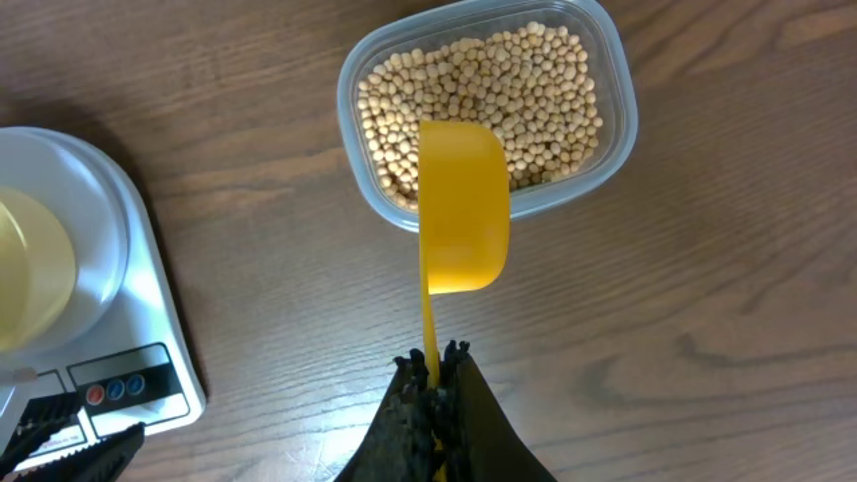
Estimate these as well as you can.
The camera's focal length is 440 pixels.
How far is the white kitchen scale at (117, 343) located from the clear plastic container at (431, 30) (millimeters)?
282
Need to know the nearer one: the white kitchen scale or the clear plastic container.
clear plastic container
